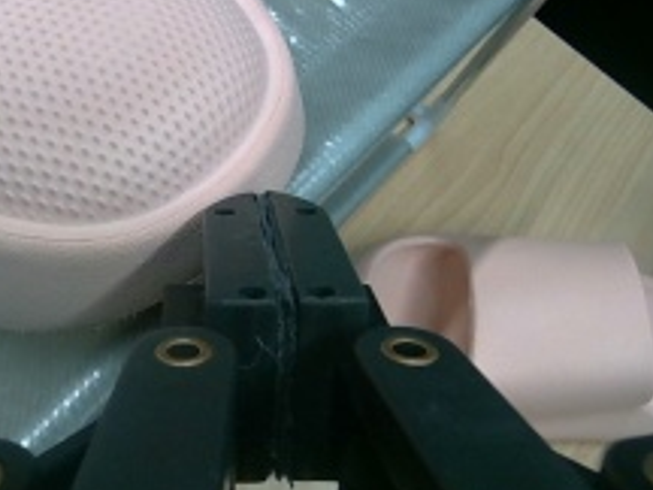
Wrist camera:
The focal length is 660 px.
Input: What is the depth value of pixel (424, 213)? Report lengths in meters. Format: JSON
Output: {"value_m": 0.393}
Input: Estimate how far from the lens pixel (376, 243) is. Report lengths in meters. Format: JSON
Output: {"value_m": 0.372}
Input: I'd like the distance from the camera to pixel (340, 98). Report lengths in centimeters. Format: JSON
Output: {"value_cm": 14.6}
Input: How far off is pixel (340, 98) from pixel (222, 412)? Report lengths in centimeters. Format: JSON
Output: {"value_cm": 9.5}
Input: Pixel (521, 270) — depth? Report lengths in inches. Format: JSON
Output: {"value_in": 12.4}
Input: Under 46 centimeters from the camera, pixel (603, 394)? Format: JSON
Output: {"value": true}
